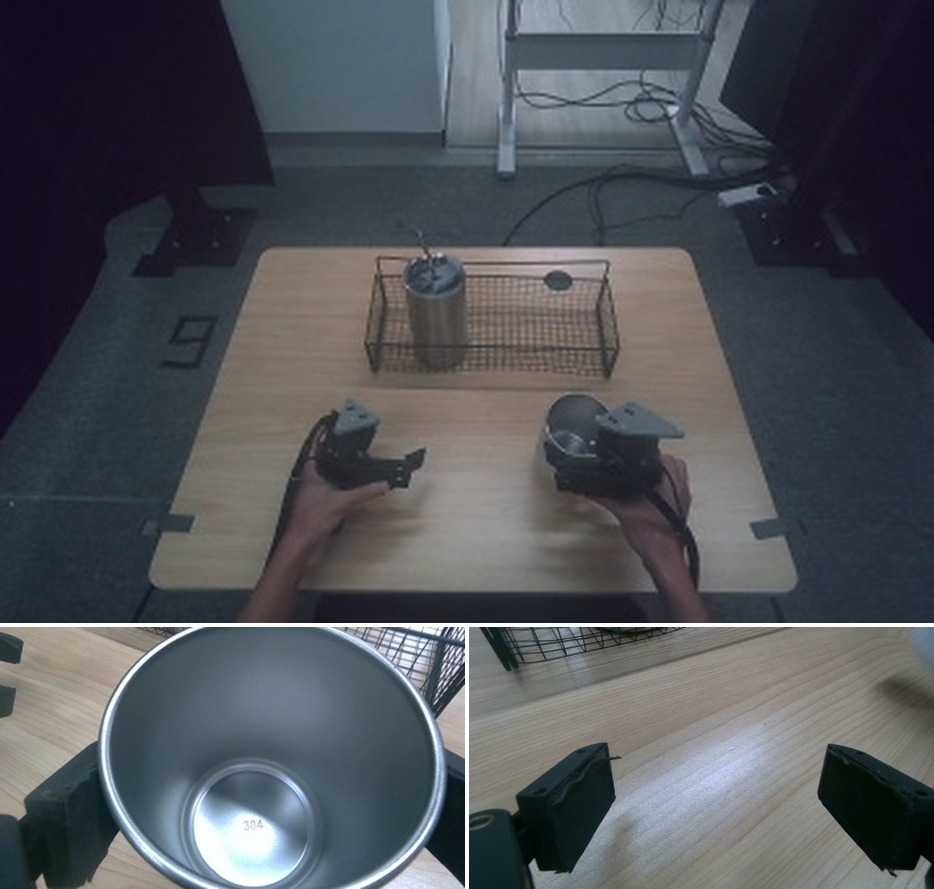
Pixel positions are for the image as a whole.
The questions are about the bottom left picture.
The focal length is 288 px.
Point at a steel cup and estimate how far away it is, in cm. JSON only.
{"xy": [265, 750], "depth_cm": 11.6}
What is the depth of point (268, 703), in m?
0.10
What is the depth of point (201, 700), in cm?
9.7
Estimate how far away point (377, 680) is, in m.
0.08
